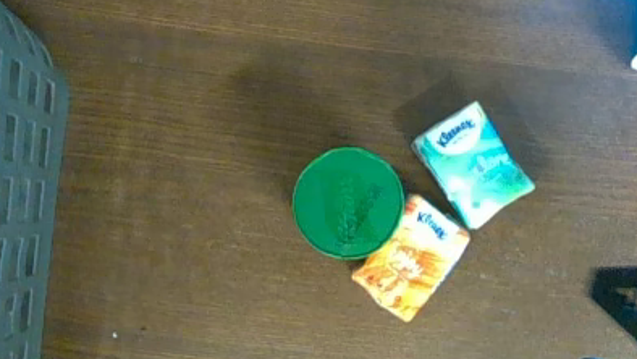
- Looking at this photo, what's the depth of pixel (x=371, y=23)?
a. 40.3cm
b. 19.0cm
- a
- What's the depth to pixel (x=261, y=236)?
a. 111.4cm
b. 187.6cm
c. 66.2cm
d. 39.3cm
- d
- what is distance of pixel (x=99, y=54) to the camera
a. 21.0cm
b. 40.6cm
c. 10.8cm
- b
